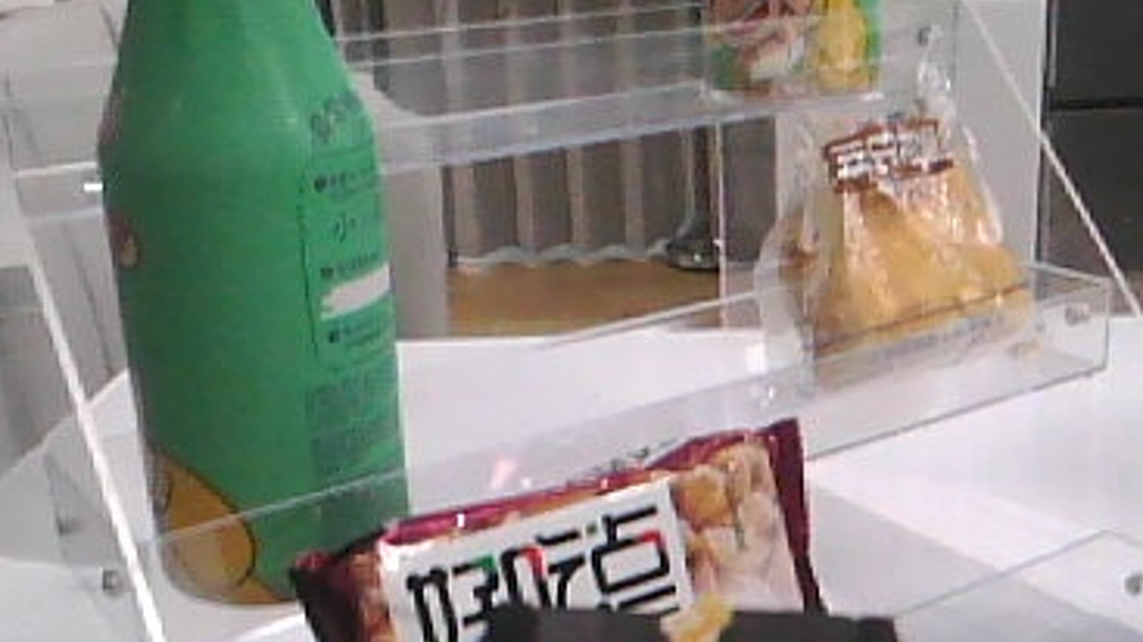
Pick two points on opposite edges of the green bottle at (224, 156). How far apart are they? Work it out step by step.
Real size ≈ 6.2 cm
Endpoints: (104, 173), (373, 137)
Apparent size = √((373 − 104)² + (173 − 137)²) = 271 px
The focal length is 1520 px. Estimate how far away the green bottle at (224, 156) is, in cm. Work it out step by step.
Distance = focal length × real size / apparent size = 1520 × 6.2 / 271 = 34.8 cm
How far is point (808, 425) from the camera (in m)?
0.468
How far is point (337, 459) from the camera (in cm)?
38.2
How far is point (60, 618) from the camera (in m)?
0.610
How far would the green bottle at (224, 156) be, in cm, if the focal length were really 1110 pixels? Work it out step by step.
Distance = focal length × real size / apparent size = 1110 × 6.2 / 271 = 25.4 cm
